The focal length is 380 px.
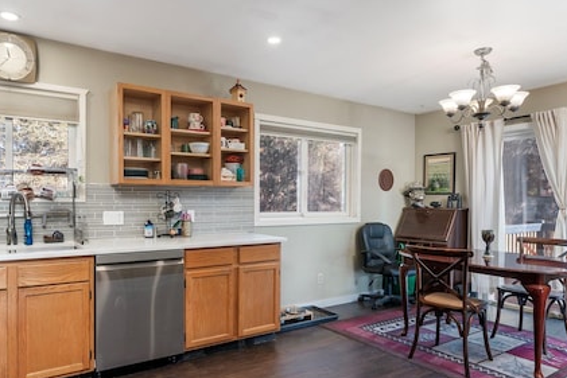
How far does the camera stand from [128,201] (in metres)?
3.32

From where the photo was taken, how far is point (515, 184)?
16.2ft

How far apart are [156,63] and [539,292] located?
3605mm

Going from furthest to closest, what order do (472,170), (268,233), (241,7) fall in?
1. (472,170)
2. (268,233)
3. (241,7)

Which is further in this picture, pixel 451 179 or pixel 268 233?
pixel 451 179

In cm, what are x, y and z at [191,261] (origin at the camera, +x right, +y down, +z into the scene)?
(-76, 60, 303)

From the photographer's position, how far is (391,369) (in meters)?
2.99

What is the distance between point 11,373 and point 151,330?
36.6 inches

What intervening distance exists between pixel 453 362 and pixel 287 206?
2320 millimetres

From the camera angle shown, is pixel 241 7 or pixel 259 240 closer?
pixel 241 7

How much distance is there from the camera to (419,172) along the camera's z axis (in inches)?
233

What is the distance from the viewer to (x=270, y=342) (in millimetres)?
3474

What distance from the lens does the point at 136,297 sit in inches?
106

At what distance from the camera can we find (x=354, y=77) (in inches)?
167

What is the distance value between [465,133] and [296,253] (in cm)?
269

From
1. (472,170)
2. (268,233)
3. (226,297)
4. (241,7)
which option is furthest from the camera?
(472,170)

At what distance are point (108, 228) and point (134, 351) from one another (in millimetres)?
1109

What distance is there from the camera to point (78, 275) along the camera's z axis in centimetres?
250

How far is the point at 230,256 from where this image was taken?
3.25m

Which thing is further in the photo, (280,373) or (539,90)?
(539,90)

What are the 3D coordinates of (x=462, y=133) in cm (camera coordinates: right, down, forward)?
(229, -69, 534)

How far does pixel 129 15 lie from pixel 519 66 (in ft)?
11.8

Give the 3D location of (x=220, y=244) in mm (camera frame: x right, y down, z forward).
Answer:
(-546, 474, 3163)
